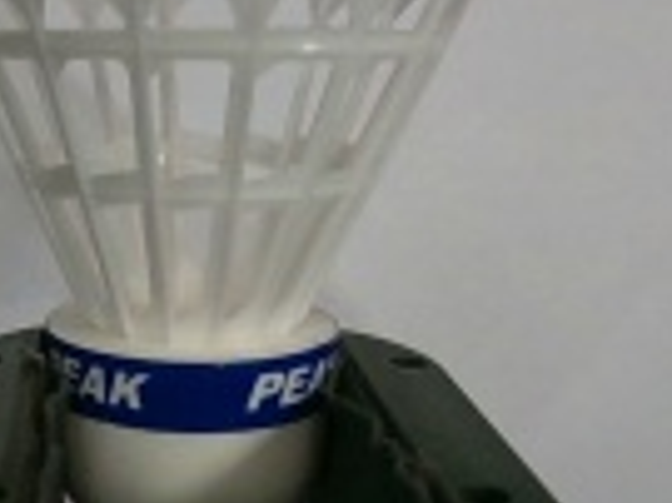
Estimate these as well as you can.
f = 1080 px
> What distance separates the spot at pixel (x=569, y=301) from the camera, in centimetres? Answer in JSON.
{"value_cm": 32.8}
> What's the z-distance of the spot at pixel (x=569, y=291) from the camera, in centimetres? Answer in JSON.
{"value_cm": 32.8}
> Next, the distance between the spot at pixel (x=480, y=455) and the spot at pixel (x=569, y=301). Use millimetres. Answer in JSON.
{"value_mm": 248}
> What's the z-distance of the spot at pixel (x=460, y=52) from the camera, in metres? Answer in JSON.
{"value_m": 0.330}
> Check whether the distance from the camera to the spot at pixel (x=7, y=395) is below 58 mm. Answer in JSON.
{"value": false}
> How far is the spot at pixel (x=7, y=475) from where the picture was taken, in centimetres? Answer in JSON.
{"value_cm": 7.5}
